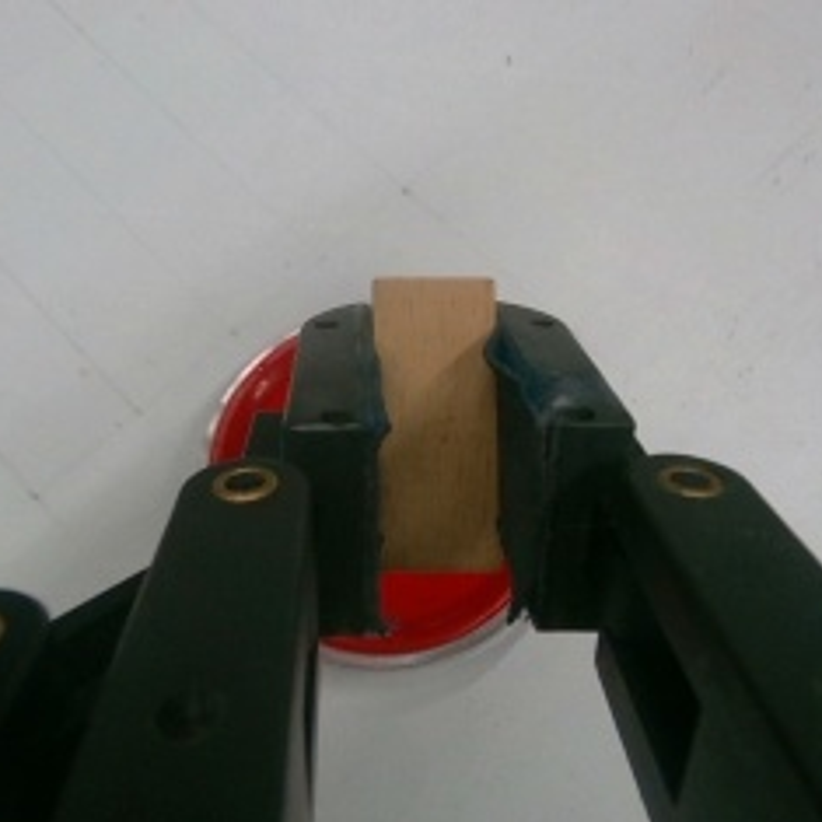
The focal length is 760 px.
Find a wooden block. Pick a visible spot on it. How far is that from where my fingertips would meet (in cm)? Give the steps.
Where the fingertips would meet: pixel (422, 387), depth ≈ 10.8 cm
Wooden block: pixel (431, 313), depth ≈ 10.2 cm
Forward = object depth - fingertip depth = 10.2 - 10.8 = -0.6 cm
Right of the fingertips ≈ 0.1 cm
Down from the fingertips ≈ -1.0 cm
Straight-line distance = √(forward² + right² + down²) = √((-0.6)² + 0.1² + (-1.0)²) = 1.2 cm
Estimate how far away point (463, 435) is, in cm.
10.2
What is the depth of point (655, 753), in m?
0.072
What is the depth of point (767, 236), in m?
0.200
